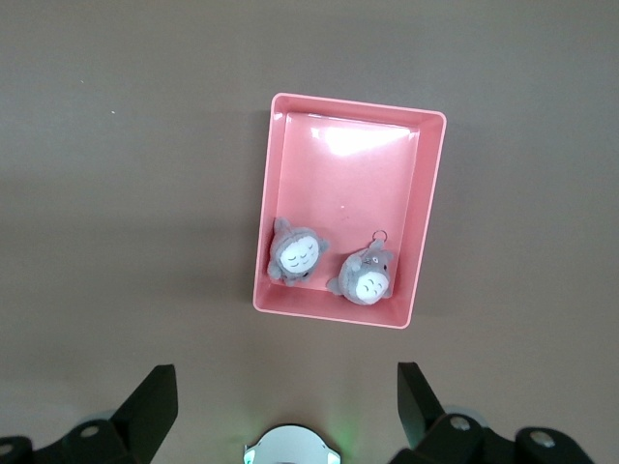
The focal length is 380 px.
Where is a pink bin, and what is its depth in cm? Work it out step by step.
Position in the image: (351, 169)
Edge pixels: (263, 201), (428, 221)
Size in pixels = √((428 - 263)² + (221 - 201)²) = 166 px
Real size ≈ 24.7 cm
Depth = focal length · real size / size in pixels = 380 · 24.7 / 166 = 56.5 cm
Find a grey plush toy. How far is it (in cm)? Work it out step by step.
Position in the image: (297, 248)
Edge pixels: (280, 278), (304, 227)
Size in pixels = √((304 - 280)² + (278 - 227)²) = 56 px
Real size ≈ 9.3 cm
Depth = focal length · real size / size in pixels = 380 · 9.3 / 56 = 63.1 cm
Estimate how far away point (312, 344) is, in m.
0.69
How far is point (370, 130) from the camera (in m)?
0.61
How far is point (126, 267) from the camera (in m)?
0.68
